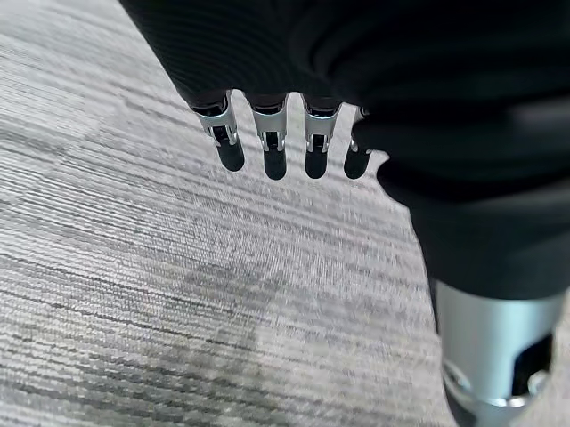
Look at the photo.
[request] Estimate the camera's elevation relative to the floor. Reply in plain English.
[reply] The camera is at 24.2 cm.
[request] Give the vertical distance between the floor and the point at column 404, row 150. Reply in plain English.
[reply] It's 21.5 cm up.
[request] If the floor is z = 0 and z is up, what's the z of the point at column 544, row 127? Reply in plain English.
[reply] It's 23.2 cm up.
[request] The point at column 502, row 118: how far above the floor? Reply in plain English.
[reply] Its height is 23.0 cm.
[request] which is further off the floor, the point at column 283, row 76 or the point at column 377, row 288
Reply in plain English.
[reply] It's the point at column 283, row 76.
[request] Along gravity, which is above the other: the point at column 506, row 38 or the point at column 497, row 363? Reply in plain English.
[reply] It's the point at column 506, row 38.
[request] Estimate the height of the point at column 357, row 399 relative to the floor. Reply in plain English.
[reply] It's 0.0 cm up.
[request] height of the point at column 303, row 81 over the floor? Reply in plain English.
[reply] It's 21.0 cm up.
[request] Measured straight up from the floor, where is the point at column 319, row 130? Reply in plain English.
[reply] Its height is 16.9 cm.
